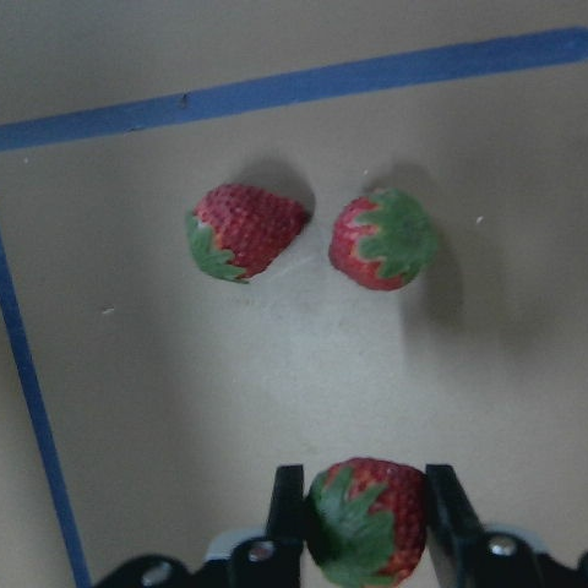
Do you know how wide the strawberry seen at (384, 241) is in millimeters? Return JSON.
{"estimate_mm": 29}

